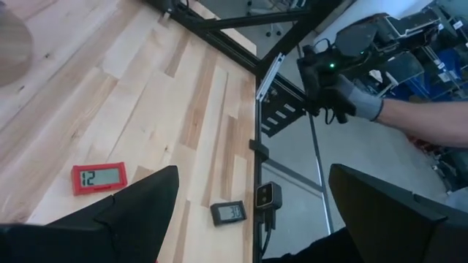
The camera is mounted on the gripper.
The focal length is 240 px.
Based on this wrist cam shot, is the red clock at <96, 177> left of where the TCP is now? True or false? true
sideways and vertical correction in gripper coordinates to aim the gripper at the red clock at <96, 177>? 19.7 centimeters to the left and 10.7 centimeters down
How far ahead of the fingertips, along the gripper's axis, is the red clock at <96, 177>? roughly 17.9 centimeters
